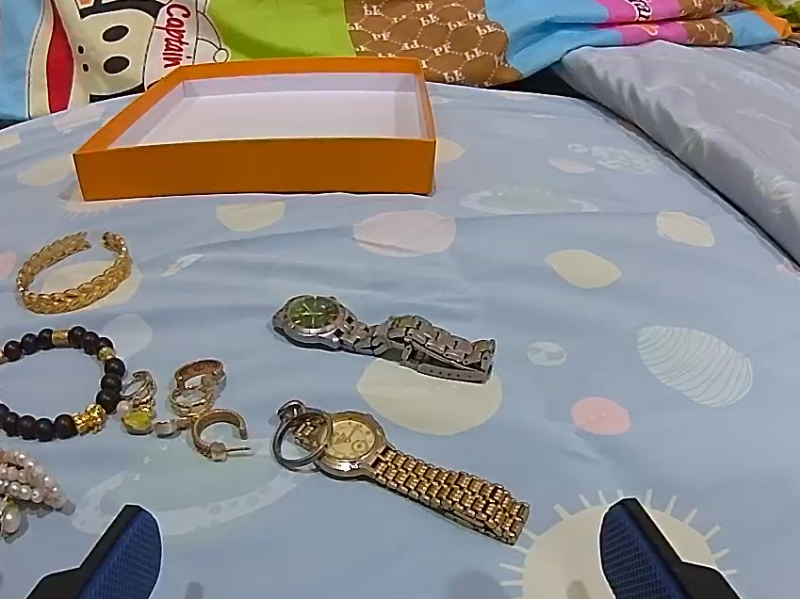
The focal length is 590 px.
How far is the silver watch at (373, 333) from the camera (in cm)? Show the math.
Real size ≈ 8.2 cm
Edge pixels: (276, 311), (491, 361)
Apparent size = √((491 − 276)² + (361 − 311)²) = 221 px
Depth = focal length × real size / apparent size = 590 × 8.2 / 221 = 21.9 cm
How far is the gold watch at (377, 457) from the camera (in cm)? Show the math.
Real size ≈ 8.0 cm
Edge pixels: (278, 423), (528, 510)
Apparent size = √((528 − 278)² + (510 − 423)²) = 265 px
Depth = focal length × real size / apparent size = 590 × 8.0 / 265 = 17.8 cm
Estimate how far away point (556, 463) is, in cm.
17.0
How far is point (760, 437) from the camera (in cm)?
17.4
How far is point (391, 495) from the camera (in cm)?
16.3
